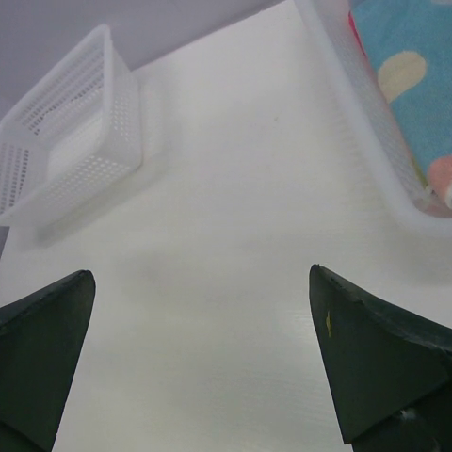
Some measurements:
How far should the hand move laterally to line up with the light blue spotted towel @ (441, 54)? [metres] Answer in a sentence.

The arm's lateral step to align the jaws with the light blue spotted towel @ (441, 54) is 0.184 metres to the right.

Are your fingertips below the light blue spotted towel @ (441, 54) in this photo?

Yes.

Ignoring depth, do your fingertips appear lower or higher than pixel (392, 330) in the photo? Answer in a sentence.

The fingertips are higher in the photo.

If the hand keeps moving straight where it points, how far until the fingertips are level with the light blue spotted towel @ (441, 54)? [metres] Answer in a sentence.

The along-axis distance from the fingertips to the light blue spotted towel @ (441, 54) works out to 0.208 metres.

